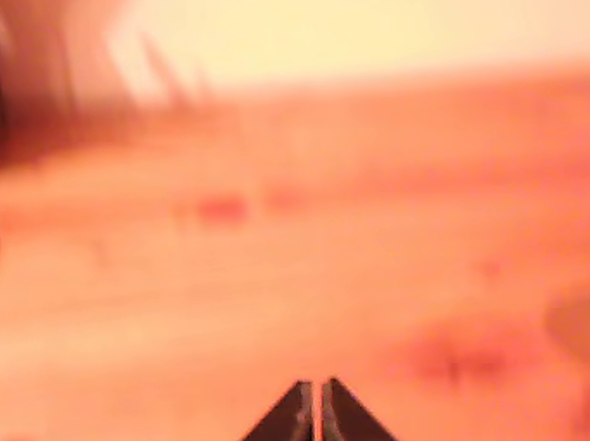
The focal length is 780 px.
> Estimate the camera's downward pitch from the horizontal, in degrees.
approx. 32 degrees
